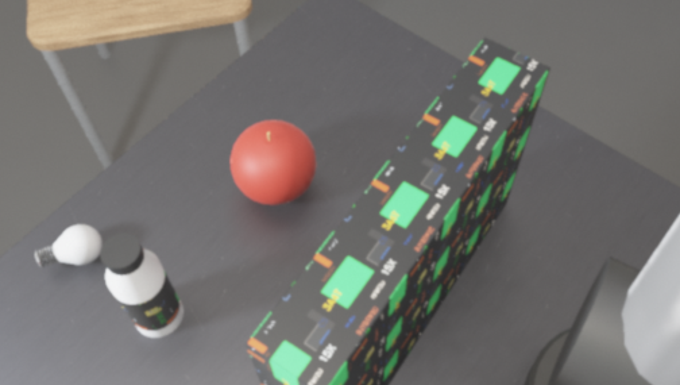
1. What's the straight distance from the box near (397, 254) over to the bulb near (72, 247) in cm?
About 34.3 centimeters apart.
2. Length of the straight line joining the bottle near (140, 285) and the spot at pixel (57, 257) in cm?
Straight line: 14.1 centimeters.
3. What's the range from the camera to the bulb near (72, 247) in cm?
66.7 centimeters, roughly.
4. farther from camera: the box near (397, 254) than the bottle near (140, 285)?
no
5. Is the spot at pixel (433, 249) nearer to the camera than the spot at pixel (560, 92), or the other way round?
That would be the spot at pixel (433, 249).
6. How far does the spot at pixel (3, 234) sit from the spot at pixel (451, 284) in cm?
That's roughly 139.5 centimeters.
7. Please tell me the depth of the spot at pixel (451, 284) as seen from the camera. Measure in cm.
Maybe 65.5 centimeters.
8. So how far away from us is the spot at pixel (3, 234) in this picture in cm?
Roughly 173.4 centimeters.
